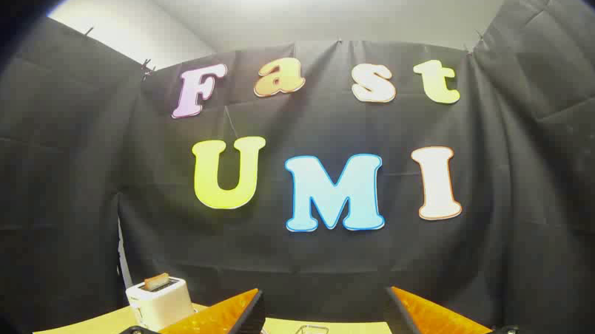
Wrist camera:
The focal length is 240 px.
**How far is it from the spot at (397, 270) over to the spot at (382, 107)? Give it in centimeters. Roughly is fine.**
69 centimeters

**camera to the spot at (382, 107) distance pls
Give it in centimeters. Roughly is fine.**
87 centimeters

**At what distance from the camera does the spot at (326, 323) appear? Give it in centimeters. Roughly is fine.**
61 centimeters

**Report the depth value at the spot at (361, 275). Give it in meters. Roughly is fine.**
0.71 meters

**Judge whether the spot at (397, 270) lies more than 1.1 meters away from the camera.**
no

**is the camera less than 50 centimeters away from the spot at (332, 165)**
no

